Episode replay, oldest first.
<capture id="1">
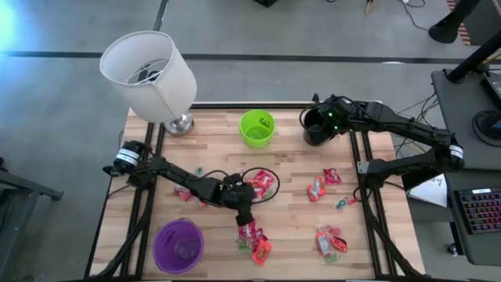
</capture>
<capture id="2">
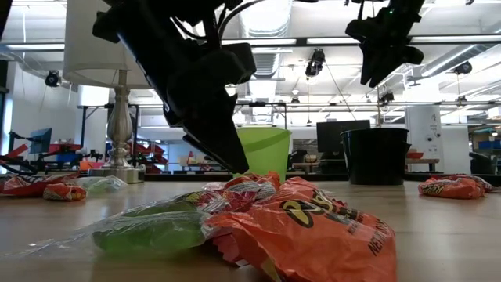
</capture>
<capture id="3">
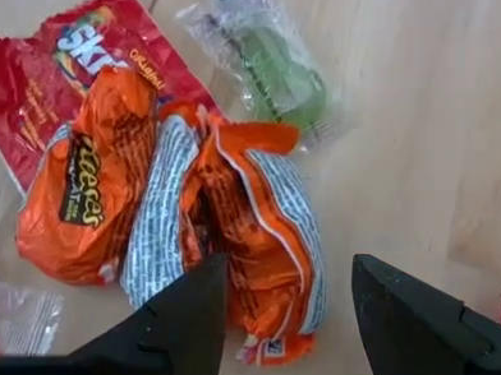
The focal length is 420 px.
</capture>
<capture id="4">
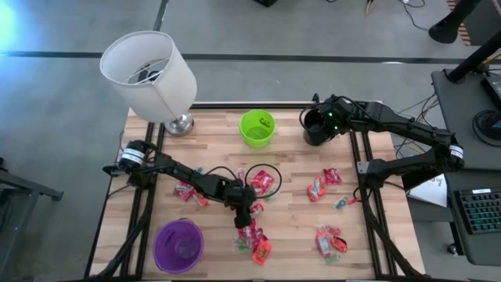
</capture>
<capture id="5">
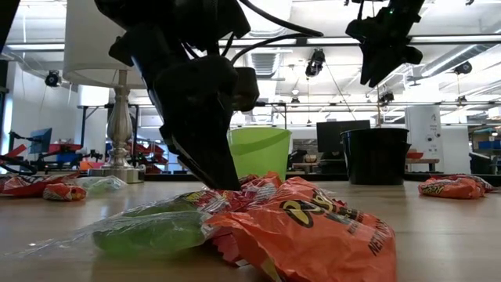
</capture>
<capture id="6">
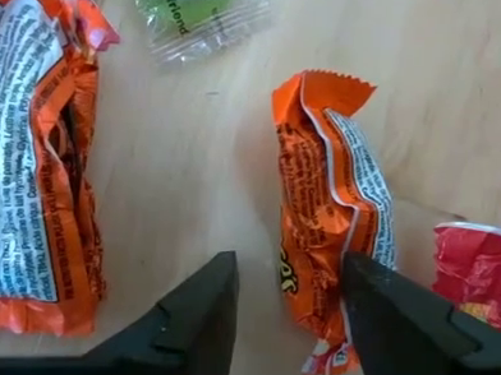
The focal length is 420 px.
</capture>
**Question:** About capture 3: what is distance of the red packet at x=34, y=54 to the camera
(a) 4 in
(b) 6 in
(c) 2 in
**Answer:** (b) 6 in

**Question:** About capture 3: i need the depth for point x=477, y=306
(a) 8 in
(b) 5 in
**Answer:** (b) 5 in

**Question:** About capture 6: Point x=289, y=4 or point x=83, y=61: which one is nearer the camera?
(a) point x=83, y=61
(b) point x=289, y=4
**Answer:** (a) point x=83, y=61

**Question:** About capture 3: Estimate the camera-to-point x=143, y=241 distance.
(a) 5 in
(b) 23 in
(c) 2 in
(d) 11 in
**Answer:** (a) 5 in

